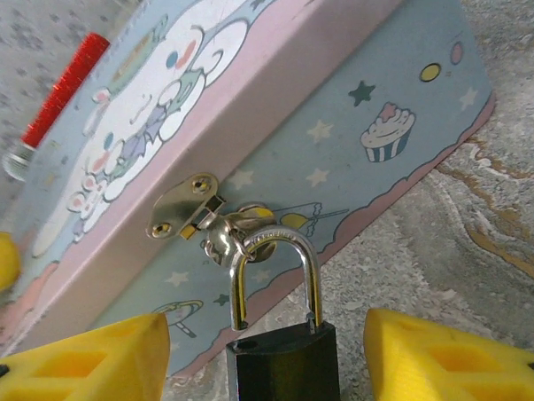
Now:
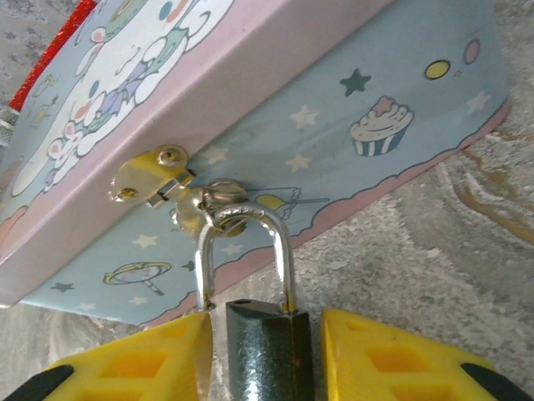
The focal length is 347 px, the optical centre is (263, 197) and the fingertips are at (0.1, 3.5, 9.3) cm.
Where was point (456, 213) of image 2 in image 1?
[469, 253]
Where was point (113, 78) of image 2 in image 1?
[129, 127]
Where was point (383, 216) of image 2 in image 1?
[396, 256]
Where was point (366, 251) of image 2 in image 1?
[381, 291]
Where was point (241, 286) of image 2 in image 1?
[258, 324]
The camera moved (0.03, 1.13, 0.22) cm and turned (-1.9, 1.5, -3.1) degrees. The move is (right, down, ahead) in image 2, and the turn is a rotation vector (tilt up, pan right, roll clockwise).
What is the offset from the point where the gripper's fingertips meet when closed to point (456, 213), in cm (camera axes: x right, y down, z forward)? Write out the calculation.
In image 1: (469, 253)
Lens distortion: small
With the camera's turn undone = (469, 253) rotated by (1.9, -1.5, 3.1) degrees = (453, 251)
Parallax in y = 251 − 213 = 38 px
Pixels from centre = 251 − 197 = 54 px
Depth = (focal length × move down − pixels from centre × move ahead) / parallax = (347 × 1.13 − 54 × 0.22) / 38 = (392.11 − 11.88) / 38 = 380.23 / 38 = 10.0 cm
Right of the camera = (x − centre x) × depth / focal length = (456 − 263) × 10.0 / 347 = 5.6 cm
Down from the camera = (y − centre y) × depth / focal length = (213 − 197) × 10.0 / 347 = 0.5 cm
From the fingertips = (right, down, depth) − fingertips = (5.6, 0.5, 10.0) − (0.1, 3.5, 9.3) = (5.5, -3.0, 0.7) cm
Between the fingers? no
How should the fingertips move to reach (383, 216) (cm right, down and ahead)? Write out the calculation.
In image 1: (396, 256)
Lens distortion: small
With the camera's turn undone = (396, 256) rotated by (1.9, -1.5, 3.1) degrees = (382, 250)
Parallax in y = 250 − 216 = 34 px
Pixels from centre = 250 − 197 = 53 px
Depth = (focal length × move down − pixels from centre × move ahead) / parallax = (347 × 1.13 − 53 × 0.22) / 34 = (392.11 − 11.66) / 34 = 380.45 / 34 = 11.2 cm
Right of the camera = (x − centre x) × depth / focal length = (383 − 263) × 11.2 / 347 = 3.9 cm
Down from the camera = (y − centre y) × depth / focal length = (216 − 197) × 11.2 / 347 = 0.6 cm
From the fingertips = (right, down, depth) − fingertips = (3.9, 0.6, 11.2) − (0.1, 3.5, 9.3) = (3.8, -2.9, 1.9) cm
Between the fingers? no
